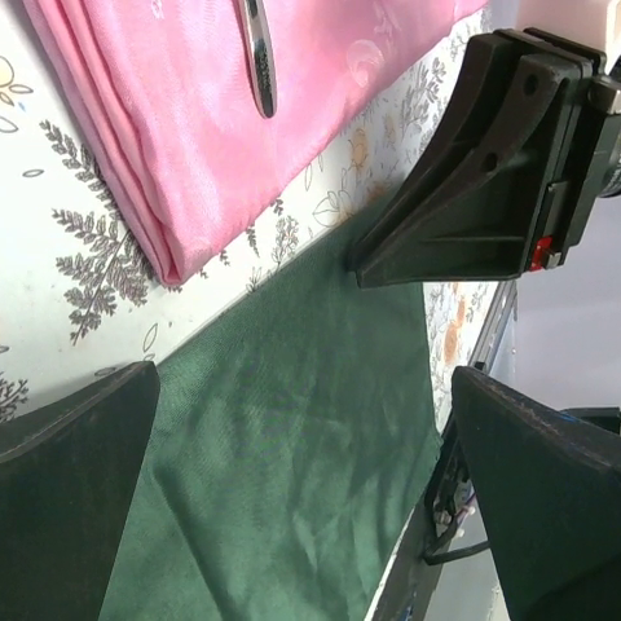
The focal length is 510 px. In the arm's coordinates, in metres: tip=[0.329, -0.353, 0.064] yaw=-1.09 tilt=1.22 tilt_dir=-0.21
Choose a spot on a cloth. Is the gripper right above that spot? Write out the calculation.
Cloth: pixel (192, 161)
Going straight down, the gripper lands at: (192, 363)
Error right in the picture ~ -0.015 m
Error up in the picture ~ 0.063 m
Picture right, in the arm's axes = (cos(yaw), sin(yaw)) = (cos(-1.09), sin(-1.09)) = (0.462, -0.887)
Picture up, in the arm's axes = (-sin(yaw), cos(yaw)) = (0.887, 0.462)
Move = error right * picture right + error up * picture up = -0.015 * (0.462, -0.887) + 0.063 * (0.887, 0.462) = (0.049, 0.042) m
Target = tip + move = (0.329, -0.353) + (0.049, 0.042) = (0.378, -0.311) m
Distance to move = sqrt(0.049**2 + 0.042**2) = 0.065 m
Lined up (within 0.02 m)? 0.065 >= 0.02, so no
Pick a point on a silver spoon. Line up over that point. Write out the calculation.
Silver spoon: pixel (267, 97)
Going straight down, the gripper lands at: (192, 363)
Error right in the picture ~ 0.032 m
Error up in the picture ~ 0.096 m
Picture right, in the arm's axes = (cos(yaw), sin(yaw)) = (cos(-1.09), sin(-1.09)) = (0.462, -0.887)
Picture up, in the arm's axes = (-sin(yaw), cos(yaw)) = (0.887, 0.462)
Move = error right * picture right + error up * picture up = 0.032 * (0.462, -0.887) + 0.096 * (0.887, 0.462) = (0.100, 0.016) m
Target = tip + move = (0.329, -0.353) + (0.100, 0.016) = (0.429, -0.337) m
Distance to move = sqrt(0.100**2 + 0.016**2) = 0.101 m
Already lined up (within 0.02 m)? 0.101 >= 0.02, so no
